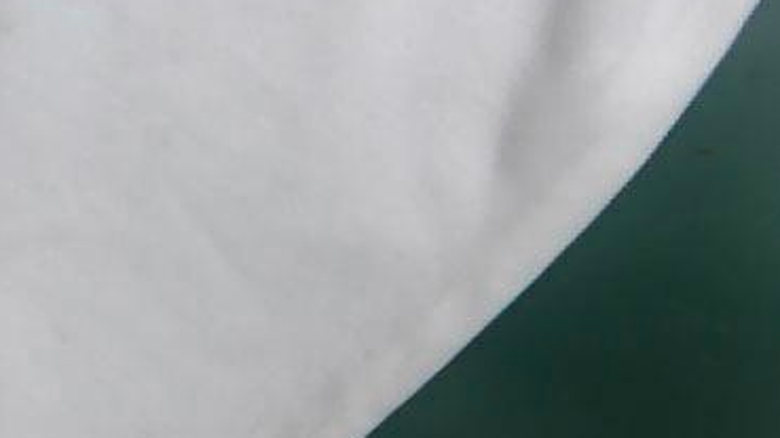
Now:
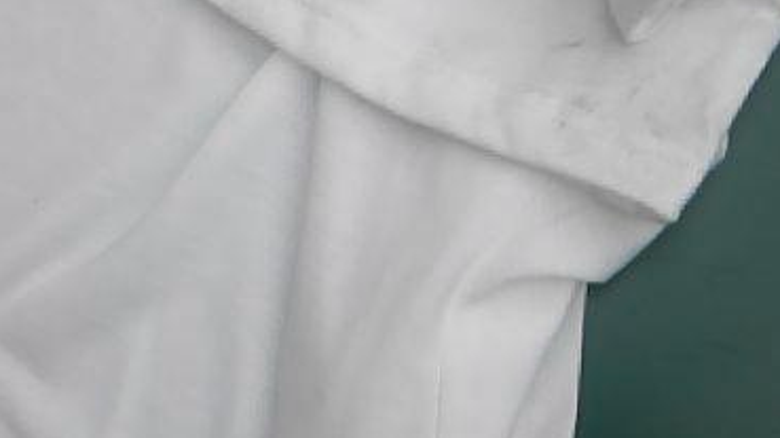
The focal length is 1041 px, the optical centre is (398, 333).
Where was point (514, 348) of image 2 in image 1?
out of view
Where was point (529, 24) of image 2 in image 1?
out of view
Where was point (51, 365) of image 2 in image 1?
out of view
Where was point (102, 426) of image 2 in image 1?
out of view
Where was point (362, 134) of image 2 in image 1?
out of view
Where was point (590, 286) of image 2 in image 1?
out of view
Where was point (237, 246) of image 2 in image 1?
out of view
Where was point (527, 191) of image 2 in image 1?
out of view
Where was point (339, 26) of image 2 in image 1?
out of view
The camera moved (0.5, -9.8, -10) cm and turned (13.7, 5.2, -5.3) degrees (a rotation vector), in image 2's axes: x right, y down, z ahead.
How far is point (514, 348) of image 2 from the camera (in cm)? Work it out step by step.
Same point in image 1: out of view, so can't triangulate
Depth ≈ 29.2 cm
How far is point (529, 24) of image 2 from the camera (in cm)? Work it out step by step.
Same point in image 1: out of view, so can't triangulate
Depth ≈ 29.5 cm
